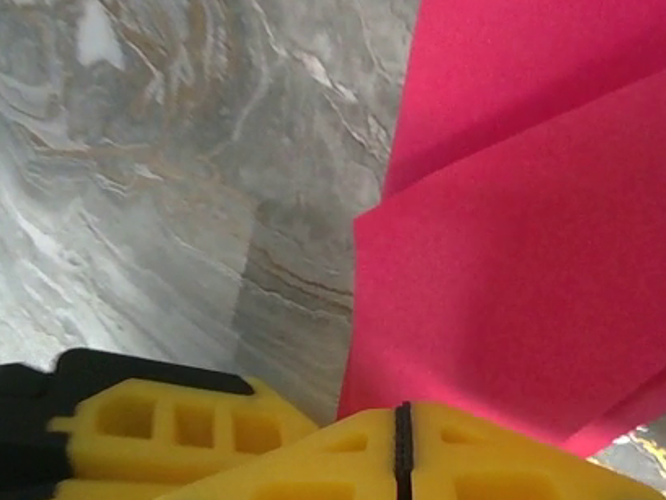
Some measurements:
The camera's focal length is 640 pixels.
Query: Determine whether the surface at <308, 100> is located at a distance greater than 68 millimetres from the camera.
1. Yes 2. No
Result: 1
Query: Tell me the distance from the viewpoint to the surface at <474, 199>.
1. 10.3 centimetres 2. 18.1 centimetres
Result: 1
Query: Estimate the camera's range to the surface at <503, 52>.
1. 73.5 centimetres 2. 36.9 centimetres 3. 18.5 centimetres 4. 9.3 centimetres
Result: 4
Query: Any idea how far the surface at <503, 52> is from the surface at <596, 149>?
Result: 2.1 centimetres
